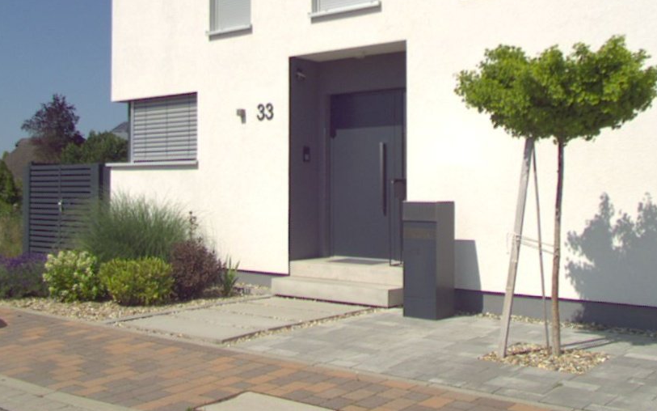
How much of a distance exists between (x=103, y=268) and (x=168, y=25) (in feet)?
12.4

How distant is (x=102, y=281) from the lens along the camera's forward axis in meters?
9.28

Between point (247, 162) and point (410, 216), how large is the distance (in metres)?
2.56

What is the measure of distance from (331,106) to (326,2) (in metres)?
1.38

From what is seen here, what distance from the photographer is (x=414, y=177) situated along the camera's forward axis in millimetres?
9839

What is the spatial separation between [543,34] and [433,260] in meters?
2.43

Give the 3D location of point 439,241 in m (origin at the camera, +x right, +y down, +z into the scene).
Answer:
(1.09, 0.34, 8.11)

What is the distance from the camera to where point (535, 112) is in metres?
6.00

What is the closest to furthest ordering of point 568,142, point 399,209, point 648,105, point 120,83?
point 648,105 → point 568,142 → point 399,209 → point 120,83

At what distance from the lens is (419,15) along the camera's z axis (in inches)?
349

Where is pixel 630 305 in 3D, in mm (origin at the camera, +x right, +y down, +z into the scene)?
(2770, 886, 7588)

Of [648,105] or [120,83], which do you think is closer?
[648,105]

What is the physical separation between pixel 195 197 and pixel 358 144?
2.48m

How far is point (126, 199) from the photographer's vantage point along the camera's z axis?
10688 millimetres

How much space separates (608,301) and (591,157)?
4.33 feet

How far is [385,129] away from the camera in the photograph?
9961 millimetres

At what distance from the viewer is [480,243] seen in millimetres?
8477

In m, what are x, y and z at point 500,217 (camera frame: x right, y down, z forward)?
(1.75, 0.11, 8.34)

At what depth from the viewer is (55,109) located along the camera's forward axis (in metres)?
58.2

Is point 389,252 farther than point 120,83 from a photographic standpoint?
No

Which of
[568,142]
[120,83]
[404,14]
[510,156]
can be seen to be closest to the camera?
[568,142]

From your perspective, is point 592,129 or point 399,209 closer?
point 592,129

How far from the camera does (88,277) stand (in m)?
9.48
